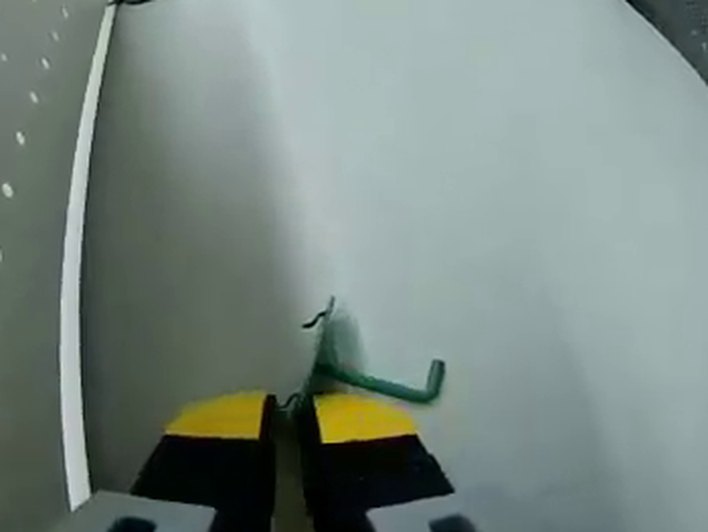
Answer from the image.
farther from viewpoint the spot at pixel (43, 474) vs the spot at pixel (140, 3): The spot at pixel (140, 3)
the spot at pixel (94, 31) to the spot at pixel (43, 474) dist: 25 cm
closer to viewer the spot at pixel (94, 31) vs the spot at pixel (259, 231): The spot at pixel (259, 231)
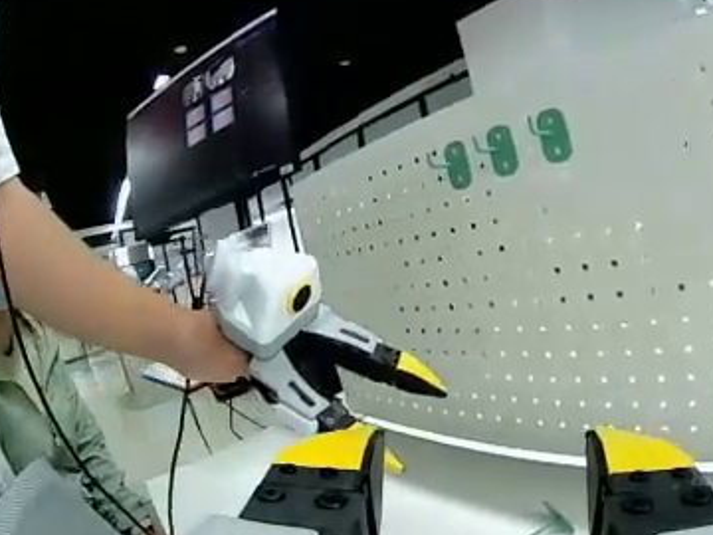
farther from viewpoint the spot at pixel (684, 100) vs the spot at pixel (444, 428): The spot at pixel (444, 428)
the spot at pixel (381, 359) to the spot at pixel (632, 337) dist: 20 cm
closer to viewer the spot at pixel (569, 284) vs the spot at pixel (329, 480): The spot at pixel (329, 480)
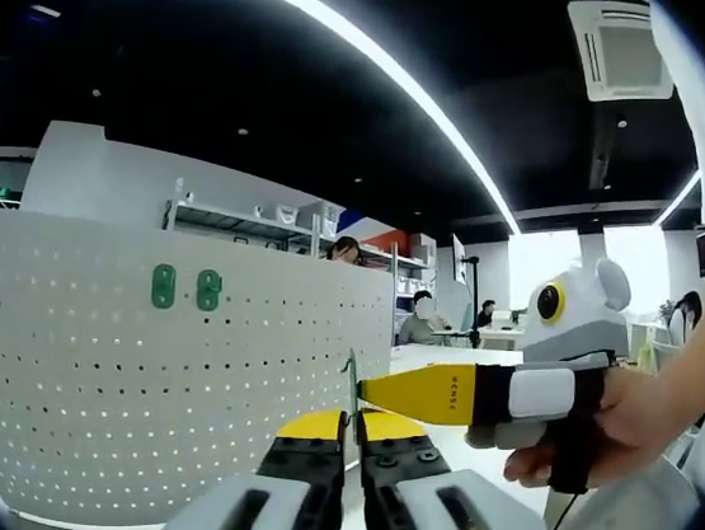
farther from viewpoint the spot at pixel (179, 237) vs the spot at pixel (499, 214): The spot at pixel (499, 214)
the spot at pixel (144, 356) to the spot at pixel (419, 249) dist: 534 cm
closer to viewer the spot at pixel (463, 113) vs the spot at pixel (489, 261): The spot at pixel (463, 113)
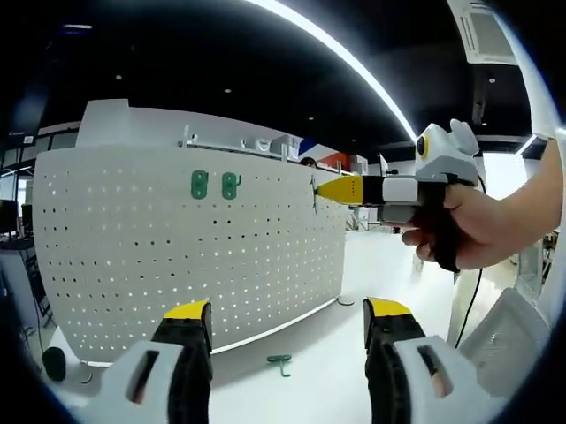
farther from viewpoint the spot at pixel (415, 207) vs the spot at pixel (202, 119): The spot at pixel (202, 119)
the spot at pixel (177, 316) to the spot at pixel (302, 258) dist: 35 cm
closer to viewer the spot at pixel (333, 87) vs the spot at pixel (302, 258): The spot at pixel (302, 258)
